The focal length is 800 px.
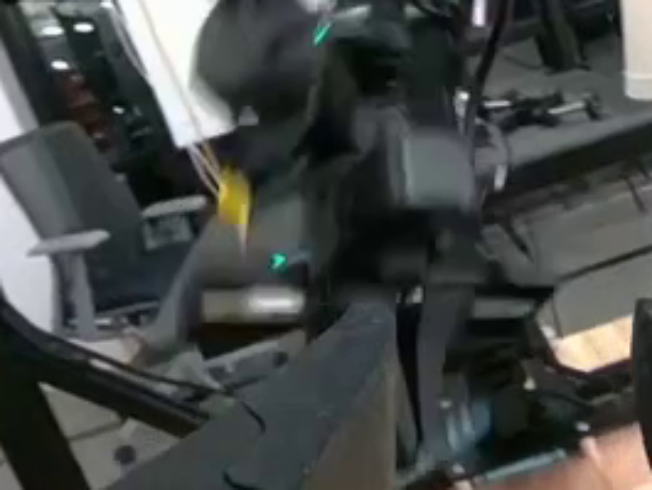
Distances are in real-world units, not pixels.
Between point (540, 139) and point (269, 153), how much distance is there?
0.750 meters

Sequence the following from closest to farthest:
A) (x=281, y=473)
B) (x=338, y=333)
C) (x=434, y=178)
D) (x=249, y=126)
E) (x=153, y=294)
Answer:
(x=281, y=473) < (x=338, y=333) < (x=434, y=178) < (x=249, y=126) < (x=153, y=294)

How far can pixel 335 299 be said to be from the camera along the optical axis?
352 millimetres

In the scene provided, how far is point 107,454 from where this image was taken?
2934 millimetres

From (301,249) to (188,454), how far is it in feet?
0.965

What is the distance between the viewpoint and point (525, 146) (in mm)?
1045

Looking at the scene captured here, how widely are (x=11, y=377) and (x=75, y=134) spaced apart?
260.2cm

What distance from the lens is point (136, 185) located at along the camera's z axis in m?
3.600

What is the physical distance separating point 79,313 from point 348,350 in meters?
2.898

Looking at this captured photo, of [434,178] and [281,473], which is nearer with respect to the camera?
[281,473]

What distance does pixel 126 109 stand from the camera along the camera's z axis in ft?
11.852

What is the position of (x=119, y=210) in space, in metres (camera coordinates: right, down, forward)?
(-0.745, -0.133, 3.094)

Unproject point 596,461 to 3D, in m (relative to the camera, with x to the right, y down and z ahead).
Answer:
(0.215, 0.172, 0.619)

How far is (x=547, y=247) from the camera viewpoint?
333.1 cm

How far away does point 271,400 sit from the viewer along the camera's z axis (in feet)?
0.252

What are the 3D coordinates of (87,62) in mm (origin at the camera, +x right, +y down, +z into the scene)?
(-1017, -796, 3610)

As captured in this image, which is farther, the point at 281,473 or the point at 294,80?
the point at 294,80

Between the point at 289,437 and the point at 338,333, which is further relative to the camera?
the point at 338,333

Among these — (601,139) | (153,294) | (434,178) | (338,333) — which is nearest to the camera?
(338,333)

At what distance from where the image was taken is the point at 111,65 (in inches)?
141.95

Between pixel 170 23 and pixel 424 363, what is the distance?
3170mm

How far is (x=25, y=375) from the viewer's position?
25.64 inches

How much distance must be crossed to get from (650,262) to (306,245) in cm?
274.5
